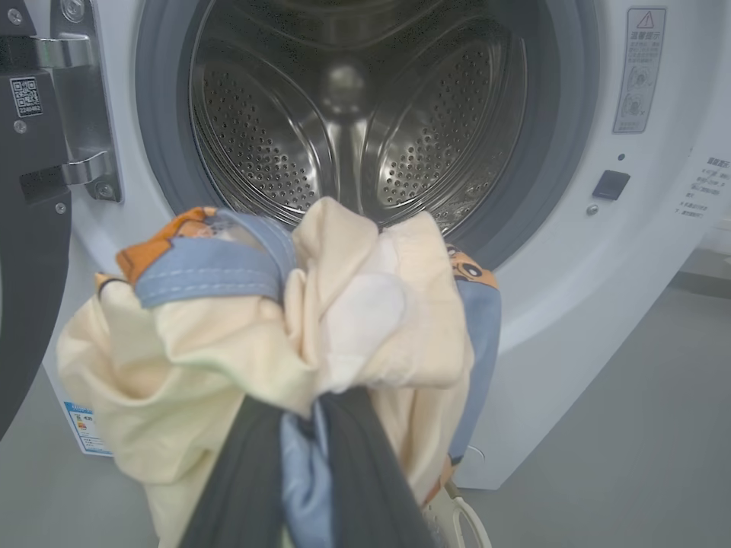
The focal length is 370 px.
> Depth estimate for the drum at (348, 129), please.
roughly 56.4 cm
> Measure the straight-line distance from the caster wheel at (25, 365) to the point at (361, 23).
not in the image
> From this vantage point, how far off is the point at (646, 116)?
roughly 28.2 cm
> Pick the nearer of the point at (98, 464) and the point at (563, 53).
the point at (563, 53)
